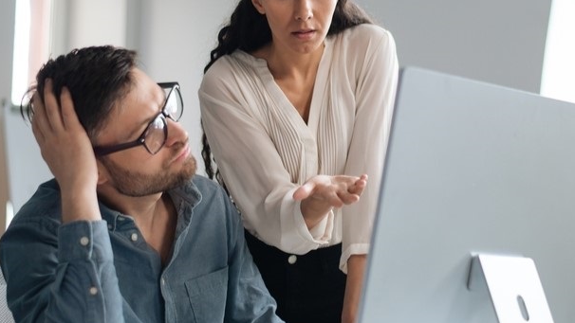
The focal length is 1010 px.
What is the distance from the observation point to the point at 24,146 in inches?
204

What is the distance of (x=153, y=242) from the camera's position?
1.58m

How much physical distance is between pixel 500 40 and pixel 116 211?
122 inches

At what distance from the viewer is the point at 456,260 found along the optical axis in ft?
4.12

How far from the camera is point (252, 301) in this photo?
1657mm

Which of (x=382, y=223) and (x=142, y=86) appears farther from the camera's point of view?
(x=142, y=86)

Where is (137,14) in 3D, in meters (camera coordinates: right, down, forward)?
(-0.88, -0.86, 5.94)

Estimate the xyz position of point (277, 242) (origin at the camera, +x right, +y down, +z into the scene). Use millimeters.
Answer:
(-18, 146, 1807)

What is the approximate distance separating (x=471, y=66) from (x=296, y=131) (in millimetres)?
2659

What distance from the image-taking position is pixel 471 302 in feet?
4.27

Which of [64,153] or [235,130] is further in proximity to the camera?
[235,130]

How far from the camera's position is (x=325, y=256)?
6.29 ft

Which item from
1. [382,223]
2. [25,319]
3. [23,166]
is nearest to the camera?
[382,223]

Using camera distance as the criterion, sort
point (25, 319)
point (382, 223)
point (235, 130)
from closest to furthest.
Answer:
point (382, 223) → point (25, 319) → point (235, 130)

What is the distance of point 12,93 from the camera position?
18.0ft

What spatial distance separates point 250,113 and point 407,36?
9.22 ft

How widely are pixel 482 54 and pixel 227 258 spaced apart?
297cm

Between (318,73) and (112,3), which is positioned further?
(112,3)

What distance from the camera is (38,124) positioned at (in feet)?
4.83

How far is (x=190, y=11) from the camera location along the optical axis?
5.62m

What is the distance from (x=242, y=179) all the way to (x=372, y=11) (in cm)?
298

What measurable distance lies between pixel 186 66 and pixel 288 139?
3765 mm

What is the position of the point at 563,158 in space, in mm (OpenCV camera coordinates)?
(370, -4, 1352)
